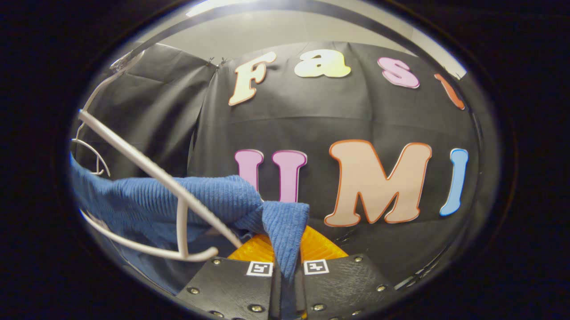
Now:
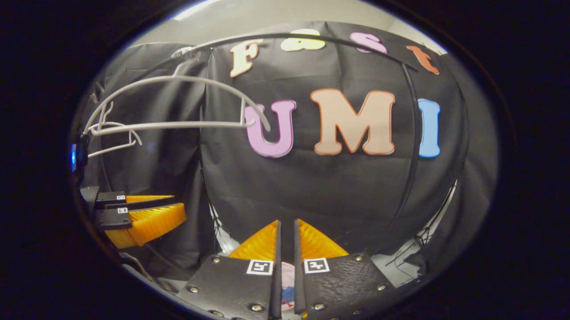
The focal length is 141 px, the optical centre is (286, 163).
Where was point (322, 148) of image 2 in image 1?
[334, 220]
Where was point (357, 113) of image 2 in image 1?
[387, 175]
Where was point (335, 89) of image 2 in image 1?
[364, 141]
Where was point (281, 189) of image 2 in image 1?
hidden
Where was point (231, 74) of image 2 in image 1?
[230, 102]
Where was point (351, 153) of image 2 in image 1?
[369, 223]
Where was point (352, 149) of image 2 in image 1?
[372, 220]
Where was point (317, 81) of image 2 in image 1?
[339, 125]
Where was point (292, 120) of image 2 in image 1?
[298, 181]
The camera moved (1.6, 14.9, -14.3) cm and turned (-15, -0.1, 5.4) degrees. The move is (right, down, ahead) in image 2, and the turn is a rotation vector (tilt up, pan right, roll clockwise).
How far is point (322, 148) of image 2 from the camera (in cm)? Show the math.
In image 1: (334, 220)
Lens distortion: too large to triangulate
Depth by eye ≈ 57.0 cm
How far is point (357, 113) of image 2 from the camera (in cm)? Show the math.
In image 1: (387, 175)
Lens distortion: too large to triangulate
Depth by eye ≈ 47.5 cm
